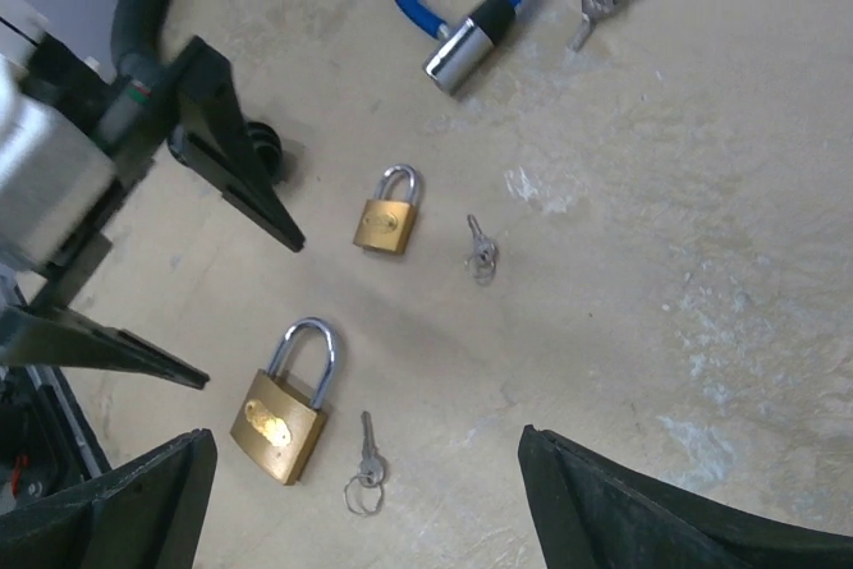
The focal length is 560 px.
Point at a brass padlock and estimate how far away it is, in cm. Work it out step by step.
Location: (276, 427)
Edge pixels: (259, 466), (326, 322)
Span in pixels = sqrt((326 - 259)^2 + (466 - 322)^2) = 159 px
True span: about 10.1 cm
Depth = focal length * true span / span in pixels = 560 * 10.1 / 159 = 35.6 cm
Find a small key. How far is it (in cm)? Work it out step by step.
Location: (371, 467)
Edge pixels: (372, 420), (372, 486)
Span in pixels = 486 - 420 = 66 px
True span: about 3.8 cm
Depth = focal length * true span / span in pixels = 560 * 3.8 / 66 = 32.2 cm
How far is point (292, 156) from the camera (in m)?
0.438
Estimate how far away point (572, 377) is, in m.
0.266
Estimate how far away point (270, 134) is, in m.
0.413
